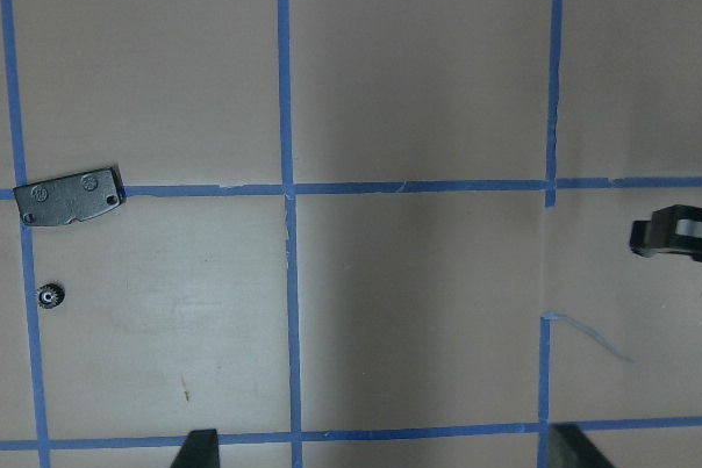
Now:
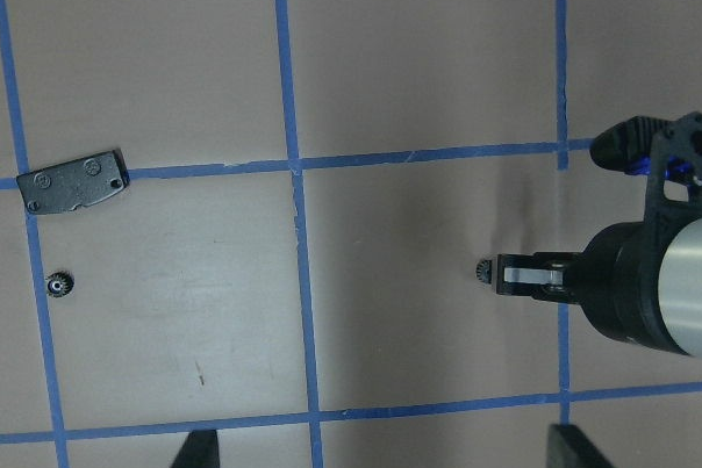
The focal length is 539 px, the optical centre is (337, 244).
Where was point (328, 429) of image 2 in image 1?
[309, 449]
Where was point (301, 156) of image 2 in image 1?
[295, 181]
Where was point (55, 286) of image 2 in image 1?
[46, 297]
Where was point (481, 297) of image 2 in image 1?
[465, 327]
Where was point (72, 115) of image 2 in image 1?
[72, 131]
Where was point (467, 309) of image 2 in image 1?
[451, 337]
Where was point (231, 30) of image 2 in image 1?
[233, 56]
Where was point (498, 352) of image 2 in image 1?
[479, 381]
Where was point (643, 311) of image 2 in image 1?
moved
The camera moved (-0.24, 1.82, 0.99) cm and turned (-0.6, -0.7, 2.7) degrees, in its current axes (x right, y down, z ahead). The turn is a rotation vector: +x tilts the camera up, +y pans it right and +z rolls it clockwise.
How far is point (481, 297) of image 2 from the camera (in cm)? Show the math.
Match in image 1: (465, 327)
Lens distortion: small
With the camera's turn undone = (465, 327) rotated by (0.6, 0.7, -2.7) degrees = (475, 315)
Disparity in y = 315 - 297 = 18 px
Pixels from centre = 315 - 244 = 71 px
Depth = (focal length * move down - pixels from centre * move ahead) / disparity = (539 * 1.82 - 71 * 0.99) / 18 = (980.98 - 70.29) / 18 = 910.69 / 18 = 50.6 cm
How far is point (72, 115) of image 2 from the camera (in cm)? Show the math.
Match in image 1: (72, 131)
Lens distortion: small
With the camera's turn undone = (72, 131) rotated by (0.6, 0.7, -2.7) degrees = (74, 138)
Disparity in y = 138 - 115 = 23 px
Pixels from centre = 138 - 244 = -106 px
Depth = (focal length * move down - pixels from centre * move ahead) / disparity = (539 * 1.82 - (-106) * 0.99) / 23 = (980.98 - (-104.94)) / 23 = 1085.92 / 23 = 47.2 cm
